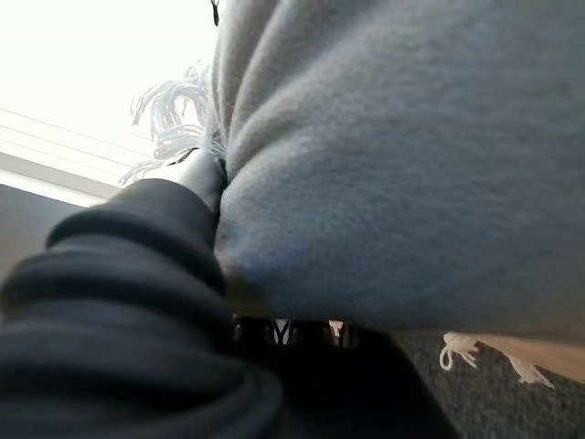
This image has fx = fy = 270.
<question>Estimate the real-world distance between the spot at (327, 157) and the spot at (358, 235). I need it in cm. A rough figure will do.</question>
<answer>The actual distance between the spot at (327, 157) and the spot at (358, 235) is close to 2cm.</answer>
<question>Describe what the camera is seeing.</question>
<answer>A close-up of a soft grey fabric item filling much of the view, with a ribbed black part at the left, pale tassels or strings, and dark speckled carpet at the lower right.</answer>
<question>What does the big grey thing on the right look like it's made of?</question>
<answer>Soft, fuzzy fabric</answer>
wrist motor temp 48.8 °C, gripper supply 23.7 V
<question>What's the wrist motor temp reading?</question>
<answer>48.8 °C</answer>
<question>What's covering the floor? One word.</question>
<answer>Carpet</answer>
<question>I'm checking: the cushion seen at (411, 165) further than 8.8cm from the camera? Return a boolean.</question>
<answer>false</answer>
